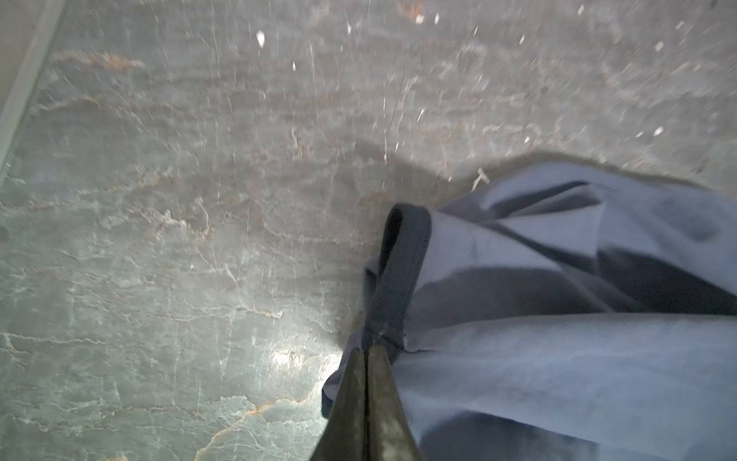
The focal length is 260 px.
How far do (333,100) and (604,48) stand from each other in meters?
0.235

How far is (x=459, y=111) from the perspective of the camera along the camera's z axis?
211 mm

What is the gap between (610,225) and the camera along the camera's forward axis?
0.189 meters

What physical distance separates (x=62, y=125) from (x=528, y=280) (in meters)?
0.364

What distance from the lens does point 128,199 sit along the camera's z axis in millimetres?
197

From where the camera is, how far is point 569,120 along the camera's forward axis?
214 mm

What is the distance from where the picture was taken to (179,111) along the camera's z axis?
20.3 cm

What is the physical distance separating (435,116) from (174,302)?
24.2cm

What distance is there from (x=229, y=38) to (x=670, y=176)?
0.378 meters

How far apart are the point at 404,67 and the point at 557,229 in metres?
0.165

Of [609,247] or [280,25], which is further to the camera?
[280,25]

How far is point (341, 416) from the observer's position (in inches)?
2.39

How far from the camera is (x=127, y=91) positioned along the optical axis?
203mm

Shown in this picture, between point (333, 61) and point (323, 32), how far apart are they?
0.97 inches

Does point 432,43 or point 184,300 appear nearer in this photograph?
point 184,300

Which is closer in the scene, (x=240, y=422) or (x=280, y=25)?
(x=240, y=422)

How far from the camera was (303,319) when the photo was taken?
19.5 centimetres

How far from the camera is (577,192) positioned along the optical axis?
0.190 meters

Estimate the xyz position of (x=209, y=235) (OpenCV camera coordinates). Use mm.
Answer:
(-121, 9, 197)

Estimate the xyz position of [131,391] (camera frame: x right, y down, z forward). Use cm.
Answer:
(-17.2, 11.5, 18.7)

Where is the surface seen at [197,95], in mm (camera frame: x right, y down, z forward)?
(-136, -94, 204)
